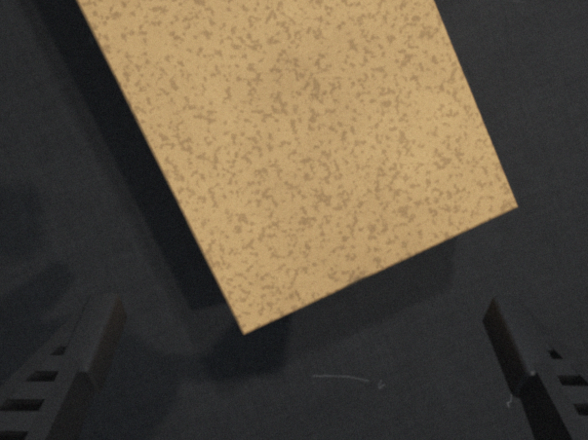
camera-to-point at x=538, y=89 minus camera-to-box near x=300, y=127?

4.5 cm

The box near x=300, y=127 from the point at x=585, y=70, distance?

12.8 cm

Please compute the straight-line distance between the point at x=9, y=260 and the point at x=164, y=332.

6.8 cm

Which would the camera see as farther away: the point at x=20, y=364 or the point at x=97, y=26?

The point at x=20, y=364

Estimate how far from the lens the point at x=164, y=332 is.

18.3 cm

So how far away from us is the point at x=9, y=260 in this picture?

17.7 cm

please estimate depth for the point at x=416, y=329

18.8 cm

Guess how far the point at x=585, y=70 is from the lens.

17.9 cm

